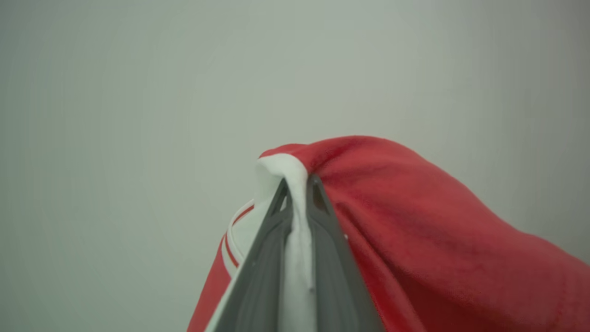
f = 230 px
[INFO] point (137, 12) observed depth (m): 0.362
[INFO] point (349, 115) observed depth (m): 0.462
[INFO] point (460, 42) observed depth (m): 0.489
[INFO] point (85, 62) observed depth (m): 0.352
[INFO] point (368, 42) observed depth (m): 0.454
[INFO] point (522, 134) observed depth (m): 0.530
